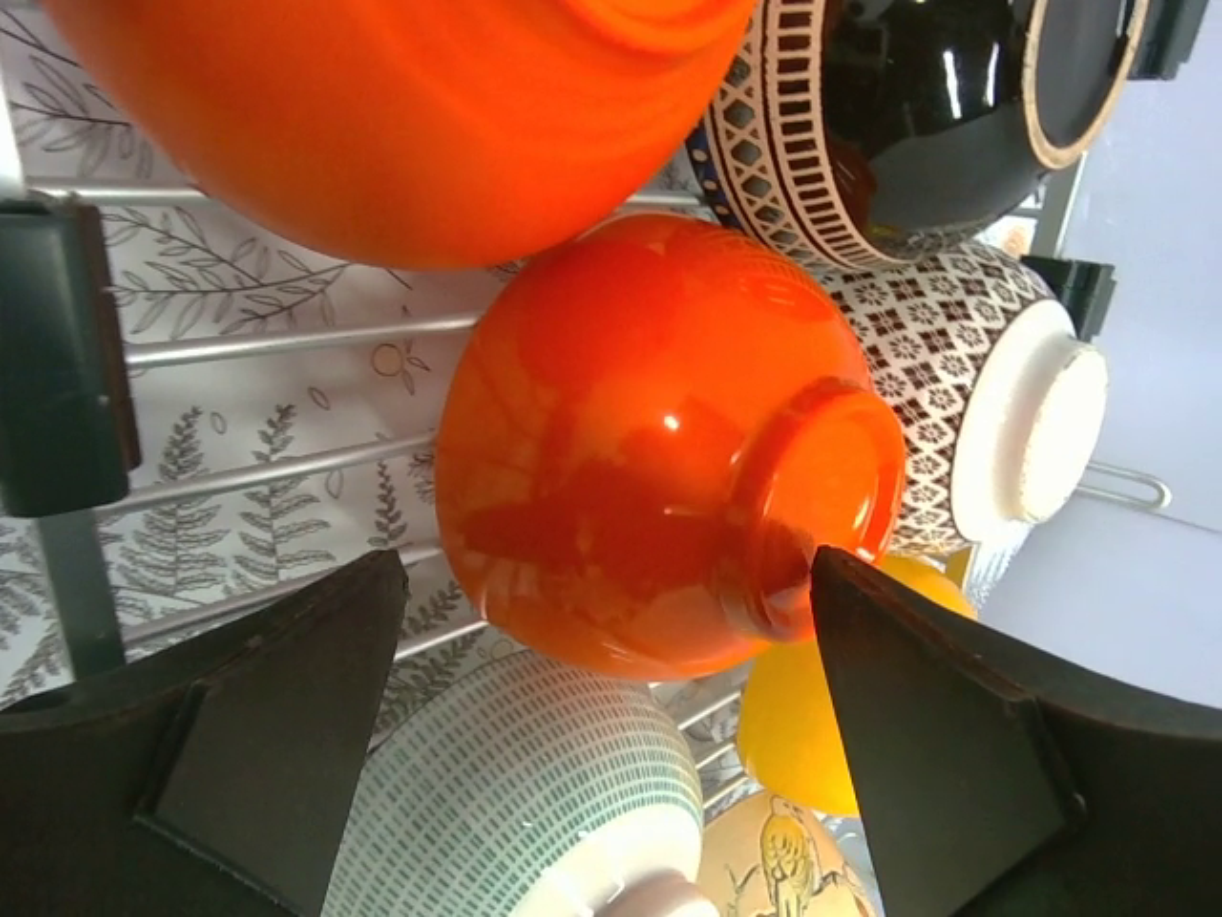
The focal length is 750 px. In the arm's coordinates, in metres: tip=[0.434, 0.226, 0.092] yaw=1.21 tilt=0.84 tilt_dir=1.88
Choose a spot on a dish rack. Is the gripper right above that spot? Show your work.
Dish rack: pixel (270, 348)
Going straight down, the gripper lands at: (604, 563)
Error right in the image ≈ -0.036 m
Error up in the image ≈ 0.036 m
Image right, in the arm's axes = (cos(yaw), sin(yaw)) = (cos(1.21), sin(1.21)) = (0.353, 0.936)
Image up, in the arm's axes = (-sin(yaw), cos(yaw)) = (-0.936, 0.353)
Move = error right · image right + error up · image up = -0.036 · (0.353, 0.936) + 0.036 · (-0.936, 0.353) = (-0.046, -0.021) m
New position = tip + move = (0.434, 0.226) + (-0.046, -0.021) = (0.388, 0.205) m
Length of the move = √((-0.046)² + (-0.021)²) = 0.051 m
Lined up (within 0.02 m)? 0.051 ≥ 0.02, so no
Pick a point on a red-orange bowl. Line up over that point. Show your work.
Red-orange bowl: pixel (650, 461)
Going straight down, the gripper lands at: (604, 563)
Error right in the image ≈ 0.000 m
Error up in the image ≈ 0.025 m
Image right, in the arm's axes = (cos(yaw), sin(yaw)) = (cos(1.21), sin(1.21)) = (0.353, 0.936)
Image up, in the arm's axes = (-sin(yaw), cos(yaw)) = (-0.936, 0.353)
Move = error right · image right + error up · image up = 0.000 · (0.353, 0.936) + 0.025 · (-0.936, 0.353) = (-0.023, 0.009) m
New position = tip + move = (0.434, 0.226) + (-0.023, 0.009) = (0.411, 0.235) m
Length of the move = √((-0.023)² + 0.009²) = 0.025 m
Lined up already (within 0.02 m)? 0.025 ≥ 0.02, so no
